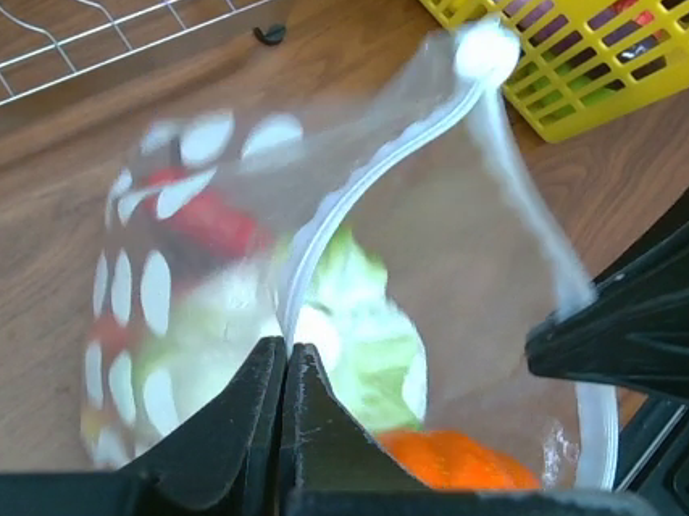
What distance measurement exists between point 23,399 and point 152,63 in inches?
8.62

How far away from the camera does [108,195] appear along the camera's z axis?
1.321 ft

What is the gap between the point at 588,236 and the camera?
1.753ft

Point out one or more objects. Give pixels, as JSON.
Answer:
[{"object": "zipper", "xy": [359, 184]}]

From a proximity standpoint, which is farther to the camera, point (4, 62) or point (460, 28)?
point (460, 28)

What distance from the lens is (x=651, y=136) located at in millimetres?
590

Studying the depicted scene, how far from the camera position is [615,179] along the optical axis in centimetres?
56.1

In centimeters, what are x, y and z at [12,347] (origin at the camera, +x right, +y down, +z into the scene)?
(-19.6, 5.3, 36.4)

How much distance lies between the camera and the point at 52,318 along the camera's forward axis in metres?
0.375

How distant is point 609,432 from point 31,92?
32.1 cm

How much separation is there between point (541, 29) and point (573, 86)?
0.049m

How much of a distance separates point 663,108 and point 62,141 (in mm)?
535

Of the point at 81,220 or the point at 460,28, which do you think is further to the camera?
the point at 460,28

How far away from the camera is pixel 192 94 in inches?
17.38

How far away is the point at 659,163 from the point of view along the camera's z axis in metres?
0.585

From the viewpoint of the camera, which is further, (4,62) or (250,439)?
(4,62)

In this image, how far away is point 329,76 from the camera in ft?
1.588

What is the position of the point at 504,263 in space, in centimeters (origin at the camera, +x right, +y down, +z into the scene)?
(5.5, 0.2, 22.1)
